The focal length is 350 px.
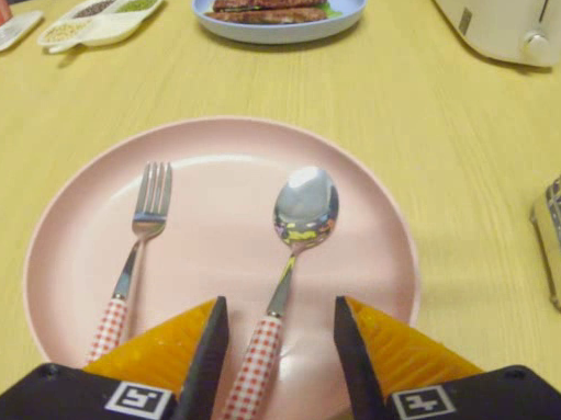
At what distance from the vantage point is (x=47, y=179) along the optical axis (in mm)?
223

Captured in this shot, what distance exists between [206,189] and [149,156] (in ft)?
0.147

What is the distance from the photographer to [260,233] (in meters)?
0.194

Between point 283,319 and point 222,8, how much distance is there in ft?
1.098

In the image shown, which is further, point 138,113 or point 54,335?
point 138,113

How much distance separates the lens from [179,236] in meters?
0.193

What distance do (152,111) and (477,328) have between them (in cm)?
28.4

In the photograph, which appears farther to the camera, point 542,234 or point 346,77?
point 346,77

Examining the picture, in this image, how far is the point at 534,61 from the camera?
268 mm

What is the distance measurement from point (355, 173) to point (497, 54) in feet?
0.833

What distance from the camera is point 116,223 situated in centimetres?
19.4

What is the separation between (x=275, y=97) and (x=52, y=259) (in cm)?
21.2

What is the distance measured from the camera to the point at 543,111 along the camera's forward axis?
25.5cm

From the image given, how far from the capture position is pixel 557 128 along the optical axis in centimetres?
24.0

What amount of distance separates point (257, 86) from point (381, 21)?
20.5 cm

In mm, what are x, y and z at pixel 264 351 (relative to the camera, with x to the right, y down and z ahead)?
(-8, 73, 146)

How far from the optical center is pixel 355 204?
19.5 centimetres

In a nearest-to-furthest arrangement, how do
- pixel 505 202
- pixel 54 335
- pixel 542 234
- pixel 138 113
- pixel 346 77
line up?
1. pixel 54 335
2. pixel 542 234
3. pixel 505 202
4. pixel 138 113
5. pixel 346 77

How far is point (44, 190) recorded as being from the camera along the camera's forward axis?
0.217 m

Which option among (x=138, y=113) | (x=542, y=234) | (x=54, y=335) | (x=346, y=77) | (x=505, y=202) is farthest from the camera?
(x=346, y=77)

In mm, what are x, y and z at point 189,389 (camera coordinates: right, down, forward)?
(-26, 60, 85)

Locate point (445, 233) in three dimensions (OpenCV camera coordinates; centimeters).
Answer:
(9.7, 1.9, 19.5)

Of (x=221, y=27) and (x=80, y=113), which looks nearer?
(x=80, y=113)
